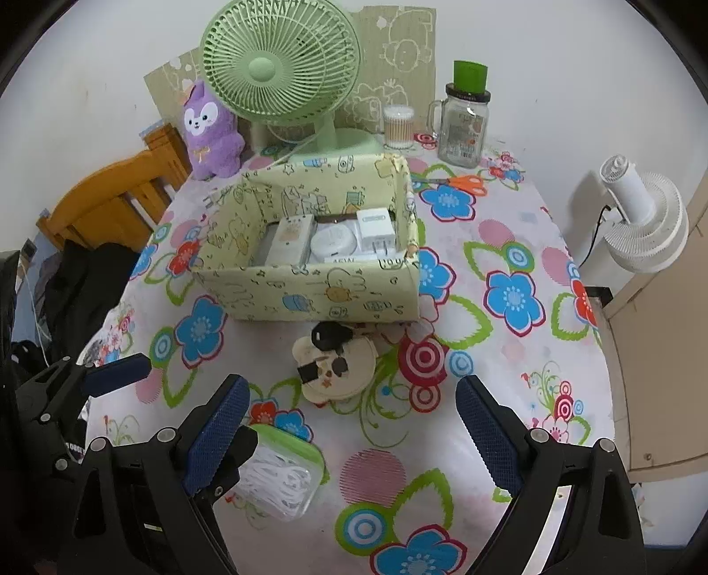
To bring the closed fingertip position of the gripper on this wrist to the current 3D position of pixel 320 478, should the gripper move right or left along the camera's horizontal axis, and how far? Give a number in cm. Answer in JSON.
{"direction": "left", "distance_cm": 2.8}

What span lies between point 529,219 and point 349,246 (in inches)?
10.79

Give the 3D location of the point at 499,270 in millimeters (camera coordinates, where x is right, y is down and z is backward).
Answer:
(177, -38, -291)

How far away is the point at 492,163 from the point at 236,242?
445 mm

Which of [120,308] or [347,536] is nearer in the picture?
[347,536]

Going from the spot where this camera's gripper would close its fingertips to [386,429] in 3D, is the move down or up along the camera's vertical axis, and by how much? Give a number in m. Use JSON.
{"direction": "down", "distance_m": 0.077}

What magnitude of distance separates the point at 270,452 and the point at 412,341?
0.17 meters

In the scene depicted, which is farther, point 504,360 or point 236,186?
point 236,186

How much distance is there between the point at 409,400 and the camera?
0.23 meters

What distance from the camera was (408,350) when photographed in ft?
0.85

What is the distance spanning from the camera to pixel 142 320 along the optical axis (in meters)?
0.32

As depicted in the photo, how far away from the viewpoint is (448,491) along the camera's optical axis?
18.7 centimetres

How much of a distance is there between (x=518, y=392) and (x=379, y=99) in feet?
1.76

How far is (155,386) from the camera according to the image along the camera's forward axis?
0.865 feet

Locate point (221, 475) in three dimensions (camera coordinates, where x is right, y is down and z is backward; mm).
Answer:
(-52, 68, -83)

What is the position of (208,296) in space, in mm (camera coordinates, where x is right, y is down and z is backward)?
(-187, -8, -319)

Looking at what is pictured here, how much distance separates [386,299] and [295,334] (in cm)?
11.1

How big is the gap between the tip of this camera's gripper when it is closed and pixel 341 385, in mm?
118

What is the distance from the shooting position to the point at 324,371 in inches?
9.79

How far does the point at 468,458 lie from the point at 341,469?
115 millimetres

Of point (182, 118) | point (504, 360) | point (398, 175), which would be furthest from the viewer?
point (182, 118)

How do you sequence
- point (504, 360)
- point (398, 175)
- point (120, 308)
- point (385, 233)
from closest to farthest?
1. point (504, 360)
2. point (398, 175)
3. point (385, 233)
4. point (120, 308)

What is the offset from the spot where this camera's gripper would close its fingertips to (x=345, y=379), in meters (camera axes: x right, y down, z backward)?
(-0.007, 0.034, -0.114)

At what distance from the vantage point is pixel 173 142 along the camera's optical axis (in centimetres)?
43.6

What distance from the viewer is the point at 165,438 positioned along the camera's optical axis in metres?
0.06

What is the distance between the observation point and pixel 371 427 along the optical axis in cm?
22.6
